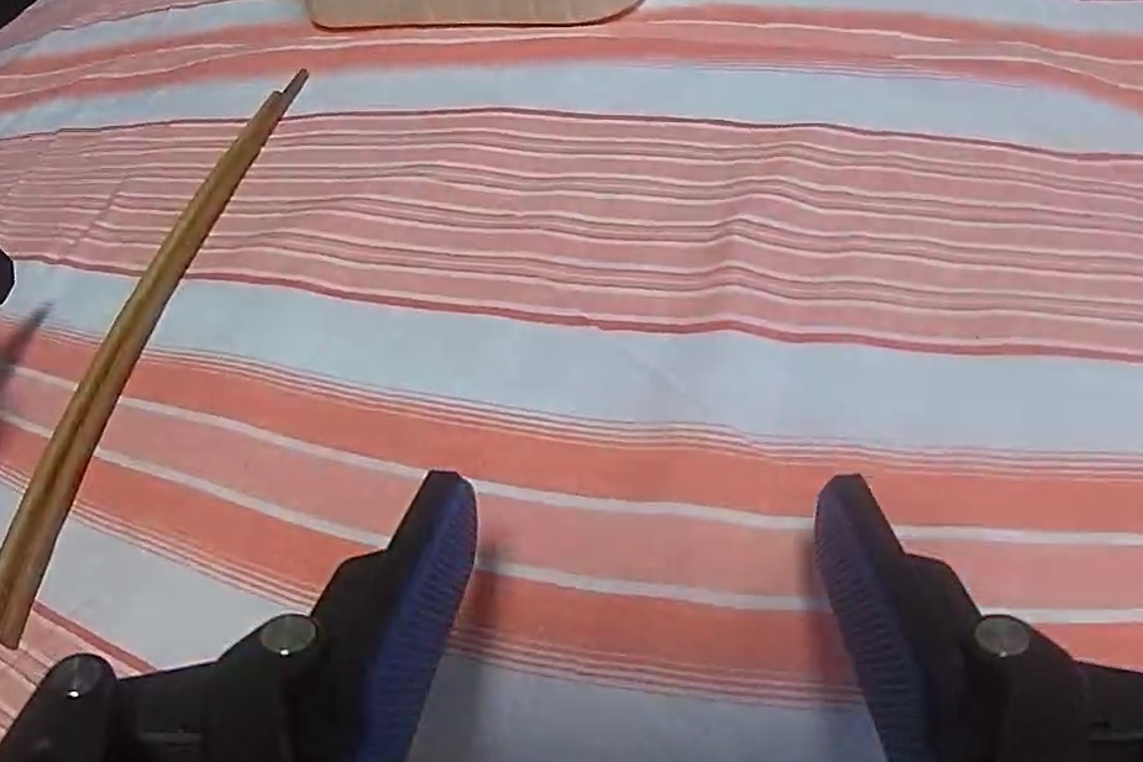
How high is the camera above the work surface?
13.7 cm.
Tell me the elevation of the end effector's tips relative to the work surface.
1.7 cm.
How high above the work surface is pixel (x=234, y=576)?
0.0 cm.
